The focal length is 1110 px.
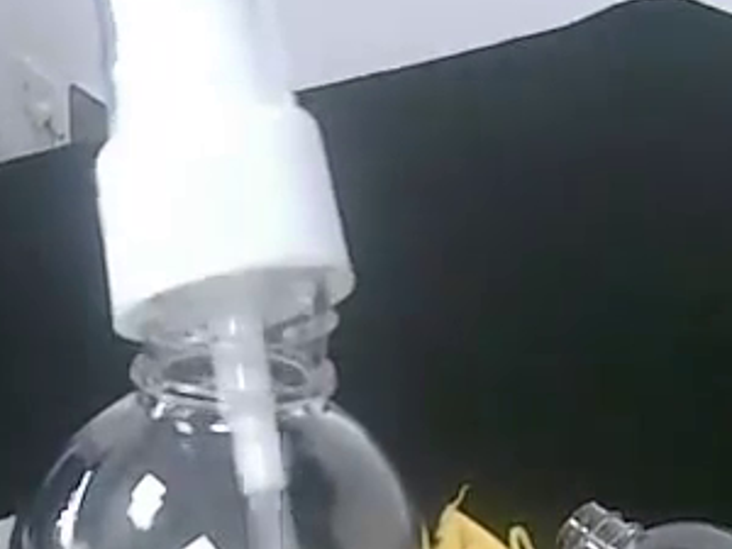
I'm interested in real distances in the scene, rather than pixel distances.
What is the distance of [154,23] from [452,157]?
503mm

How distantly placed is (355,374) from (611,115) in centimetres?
32.9

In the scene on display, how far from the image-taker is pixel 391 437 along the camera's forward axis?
375 millimetres

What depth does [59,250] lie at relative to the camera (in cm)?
48.7

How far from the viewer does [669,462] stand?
0.376m

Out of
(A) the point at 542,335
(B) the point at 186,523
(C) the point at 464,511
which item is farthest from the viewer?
(A) the point at 542,335

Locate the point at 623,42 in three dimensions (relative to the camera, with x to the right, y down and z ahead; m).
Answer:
(0.170, -0.155, 0.816)

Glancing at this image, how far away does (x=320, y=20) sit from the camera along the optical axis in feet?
3.392

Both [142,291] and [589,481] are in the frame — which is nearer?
[142,291]

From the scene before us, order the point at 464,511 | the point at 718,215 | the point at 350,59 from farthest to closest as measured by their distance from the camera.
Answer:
the point at 350,59 > the point at 718,215 > the point at 464,511

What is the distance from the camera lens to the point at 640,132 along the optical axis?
656 millimetres

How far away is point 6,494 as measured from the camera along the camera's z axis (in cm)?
33.1

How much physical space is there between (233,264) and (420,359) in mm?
321

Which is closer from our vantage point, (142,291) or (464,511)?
(142,291)

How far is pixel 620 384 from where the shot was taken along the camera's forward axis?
41.7 cm

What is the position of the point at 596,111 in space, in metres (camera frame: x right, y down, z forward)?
(0.130, -0.093, 0.689)

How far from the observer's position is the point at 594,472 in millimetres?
369

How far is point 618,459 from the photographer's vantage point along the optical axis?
1.231 ft

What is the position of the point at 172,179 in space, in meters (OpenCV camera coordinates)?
(-0.019, -0.009, 0.109)

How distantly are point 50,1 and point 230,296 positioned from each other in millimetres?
1324

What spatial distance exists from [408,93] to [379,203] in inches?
6.73

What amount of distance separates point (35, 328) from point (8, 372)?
35 millimetres

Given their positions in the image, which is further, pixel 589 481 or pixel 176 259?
pixel 589 481
